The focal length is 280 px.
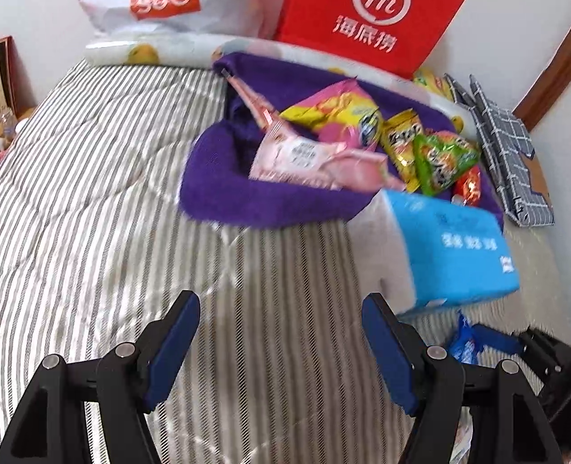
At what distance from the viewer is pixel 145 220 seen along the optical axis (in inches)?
7.14

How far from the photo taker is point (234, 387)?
0.472ft

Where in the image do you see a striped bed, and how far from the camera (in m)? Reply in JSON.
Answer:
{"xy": [96, 197], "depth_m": 0.178}

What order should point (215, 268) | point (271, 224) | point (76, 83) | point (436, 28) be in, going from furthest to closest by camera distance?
point (436, 28)
point (76, 83)
point (271, 224)
point (215, 268)

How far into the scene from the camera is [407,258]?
0.16 m

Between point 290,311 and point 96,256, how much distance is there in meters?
0.14

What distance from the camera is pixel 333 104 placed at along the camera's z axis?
9.24 inches

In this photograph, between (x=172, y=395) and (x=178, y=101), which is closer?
(x=172, y=395)

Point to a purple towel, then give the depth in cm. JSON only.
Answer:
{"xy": [231, 197], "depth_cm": 18.1}

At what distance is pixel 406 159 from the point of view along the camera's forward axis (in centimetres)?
26.8

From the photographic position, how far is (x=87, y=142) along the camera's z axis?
19.7 centimetres

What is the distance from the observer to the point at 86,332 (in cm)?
13.0

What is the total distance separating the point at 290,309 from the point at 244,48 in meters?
0.29

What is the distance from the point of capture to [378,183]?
19.3 centimetres

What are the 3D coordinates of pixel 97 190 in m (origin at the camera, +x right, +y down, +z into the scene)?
(-0.149, -0.032, 0.180)

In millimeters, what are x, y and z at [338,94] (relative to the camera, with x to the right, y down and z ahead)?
(52, -133, 241)

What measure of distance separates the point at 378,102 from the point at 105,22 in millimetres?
390

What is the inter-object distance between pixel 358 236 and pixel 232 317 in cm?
11.4

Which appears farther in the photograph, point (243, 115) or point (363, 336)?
point (243, 115)
